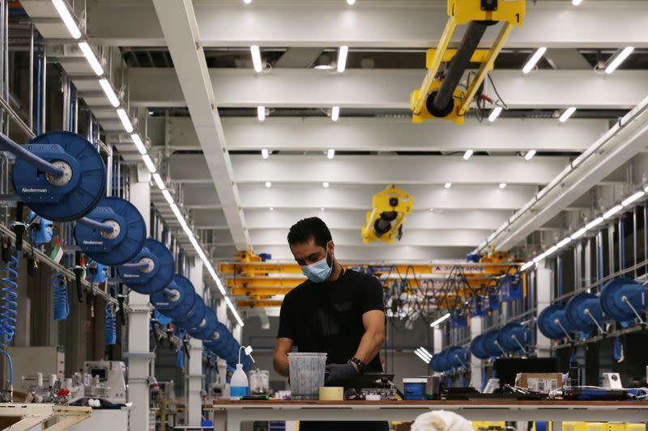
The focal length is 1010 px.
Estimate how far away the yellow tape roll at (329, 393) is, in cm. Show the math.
Endpoints: (318, 393), (344, 393)
Real span: about 11.6 cm
Span in the image = 344 - 318 = 26 px
Depth = focal length * real span / span in the image = 1010 * 11.6 / 26 = 450.6 cm
